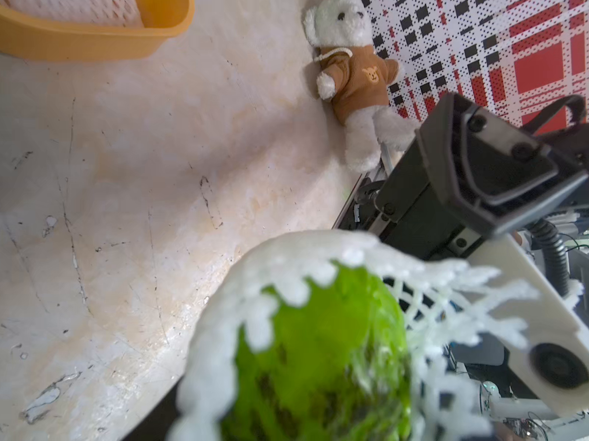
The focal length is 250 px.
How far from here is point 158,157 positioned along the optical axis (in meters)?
0.26

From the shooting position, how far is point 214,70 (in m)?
0.32

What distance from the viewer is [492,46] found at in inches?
19.13

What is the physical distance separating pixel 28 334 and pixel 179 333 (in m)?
0.10

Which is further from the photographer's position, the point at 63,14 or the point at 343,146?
the point at 343,146

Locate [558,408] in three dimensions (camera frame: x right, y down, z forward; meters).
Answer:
(0.135, 0.090, 0.118)

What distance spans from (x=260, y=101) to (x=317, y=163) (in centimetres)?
14.0

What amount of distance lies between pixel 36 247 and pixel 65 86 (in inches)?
4.86

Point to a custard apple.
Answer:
[320,355]

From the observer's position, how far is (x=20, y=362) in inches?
7.20

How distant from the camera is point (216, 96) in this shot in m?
0.32

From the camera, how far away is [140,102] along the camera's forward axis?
9.93 inches

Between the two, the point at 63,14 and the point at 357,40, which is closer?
the point at 63,14

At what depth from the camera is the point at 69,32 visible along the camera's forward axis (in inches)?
6.62

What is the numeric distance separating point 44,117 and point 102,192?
0.206 feet

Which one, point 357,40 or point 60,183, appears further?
point 357,40

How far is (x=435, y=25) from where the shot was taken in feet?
1.67

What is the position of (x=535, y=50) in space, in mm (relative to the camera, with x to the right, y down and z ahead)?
(480, -317, 458)
